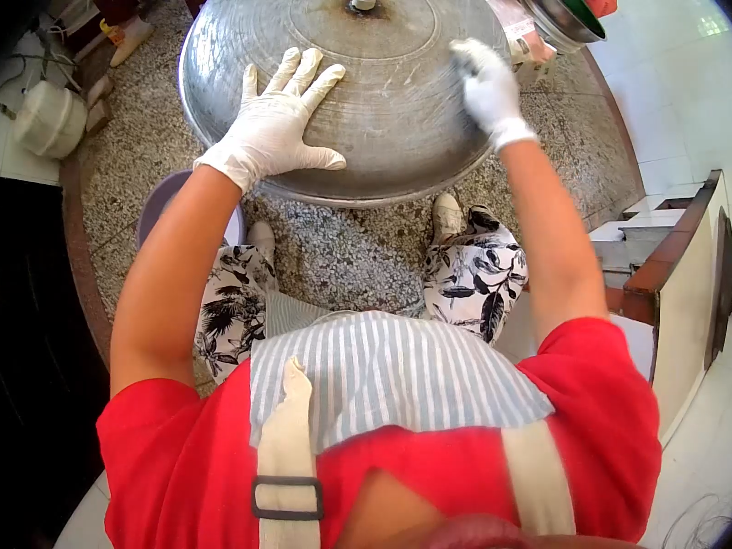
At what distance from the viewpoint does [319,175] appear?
31.7cm

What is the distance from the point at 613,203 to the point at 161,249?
178.5 cm

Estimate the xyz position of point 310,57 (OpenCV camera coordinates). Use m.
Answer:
(-0.066, -0.243, 0.243)

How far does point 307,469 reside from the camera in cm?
12.4

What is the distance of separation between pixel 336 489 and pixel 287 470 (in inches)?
1.13

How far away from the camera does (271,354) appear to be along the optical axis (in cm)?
21.7

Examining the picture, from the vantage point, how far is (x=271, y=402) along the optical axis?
0.171 m

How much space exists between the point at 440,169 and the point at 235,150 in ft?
0.798

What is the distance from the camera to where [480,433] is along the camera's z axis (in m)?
0.137

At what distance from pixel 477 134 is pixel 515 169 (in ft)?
0.296

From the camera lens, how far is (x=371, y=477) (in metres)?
0.130

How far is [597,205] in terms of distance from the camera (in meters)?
1.019

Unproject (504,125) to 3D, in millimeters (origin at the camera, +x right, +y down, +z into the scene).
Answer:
(148, -160, 246)

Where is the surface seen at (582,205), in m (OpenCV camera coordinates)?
(1.015, -0.325, 1.008)

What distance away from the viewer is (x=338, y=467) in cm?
13.3

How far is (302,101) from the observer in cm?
24.5
